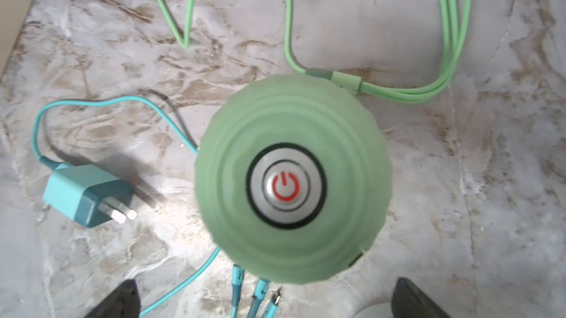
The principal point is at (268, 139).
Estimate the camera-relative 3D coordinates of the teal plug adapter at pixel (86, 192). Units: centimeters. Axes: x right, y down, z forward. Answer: [-12.7, 3.6, 19.3]
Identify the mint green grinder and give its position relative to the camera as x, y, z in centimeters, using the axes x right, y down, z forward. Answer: [1.0, 0.9, 9.7]
